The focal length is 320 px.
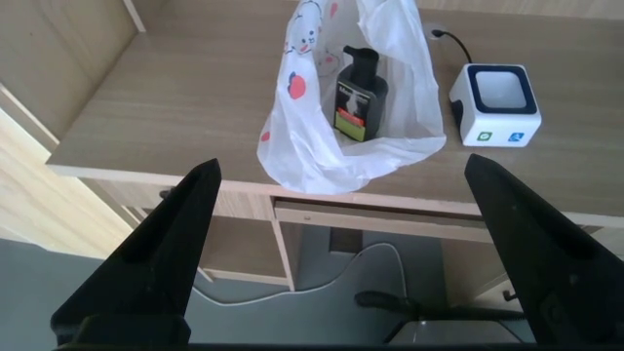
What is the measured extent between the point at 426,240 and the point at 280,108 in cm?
90.9

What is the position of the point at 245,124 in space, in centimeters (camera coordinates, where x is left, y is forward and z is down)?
(10.6, 50.8, -9.2)

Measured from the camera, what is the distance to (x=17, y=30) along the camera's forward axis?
0.436 m

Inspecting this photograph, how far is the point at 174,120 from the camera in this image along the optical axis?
51.3 centimetres

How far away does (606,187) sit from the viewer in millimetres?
454

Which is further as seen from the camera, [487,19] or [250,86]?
[487,19]

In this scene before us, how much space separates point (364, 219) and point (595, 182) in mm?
330

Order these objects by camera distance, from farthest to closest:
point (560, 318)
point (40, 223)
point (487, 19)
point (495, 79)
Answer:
point (40, 223), point (487, 19), point (495, 79), point (560, 318)

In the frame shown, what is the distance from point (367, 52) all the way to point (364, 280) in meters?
0.849

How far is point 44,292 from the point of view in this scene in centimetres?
108.8

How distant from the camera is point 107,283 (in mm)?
75

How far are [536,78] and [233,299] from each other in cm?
99.3

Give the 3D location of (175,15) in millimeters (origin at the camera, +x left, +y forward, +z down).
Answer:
(291, 682, -357)

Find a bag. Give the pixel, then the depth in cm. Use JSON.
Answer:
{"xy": [312, 146], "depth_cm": 36.6}

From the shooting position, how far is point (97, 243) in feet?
3.016

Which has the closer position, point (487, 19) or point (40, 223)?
point (487, 19)

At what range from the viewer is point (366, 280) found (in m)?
1.081

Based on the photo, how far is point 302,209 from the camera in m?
0.539

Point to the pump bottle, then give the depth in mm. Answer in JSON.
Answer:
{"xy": [356, 93], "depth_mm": 417}
